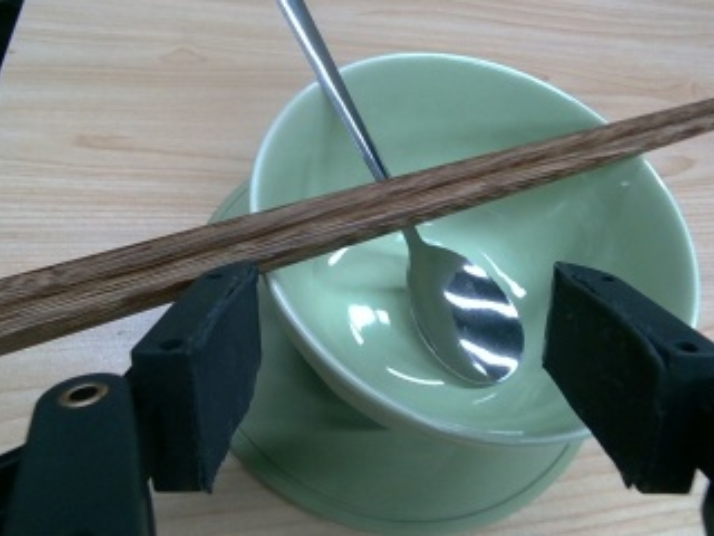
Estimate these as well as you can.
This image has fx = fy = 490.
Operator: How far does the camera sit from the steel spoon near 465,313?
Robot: 15.0 cm.
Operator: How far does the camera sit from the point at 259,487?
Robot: 14.7 cm.
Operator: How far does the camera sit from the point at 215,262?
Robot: 9.5 cm.
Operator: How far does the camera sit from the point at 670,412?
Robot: 6.7 cm.
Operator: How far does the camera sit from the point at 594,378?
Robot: 8.3 cm.
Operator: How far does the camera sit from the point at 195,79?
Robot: 23.1 cm.
